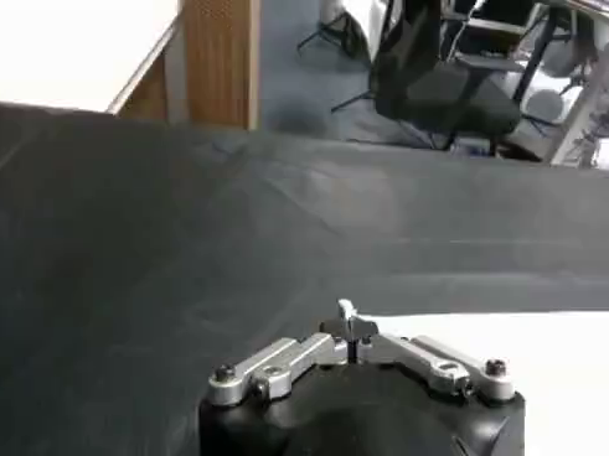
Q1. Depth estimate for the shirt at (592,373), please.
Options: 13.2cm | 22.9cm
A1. 22.9cm

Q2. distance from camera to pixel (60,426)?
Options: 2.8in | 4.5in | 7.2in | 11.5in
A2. 7.2in

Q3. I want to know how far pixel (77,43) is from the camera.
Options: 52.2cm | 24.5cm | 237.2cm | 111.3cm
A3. 52.2cm

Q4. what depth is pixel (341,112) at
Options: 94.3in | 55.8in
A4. 94.3in

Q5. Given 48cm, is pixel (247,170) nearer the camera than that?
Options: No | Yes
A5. Yes

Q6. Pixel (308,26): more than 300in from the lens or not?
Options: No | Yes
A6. No

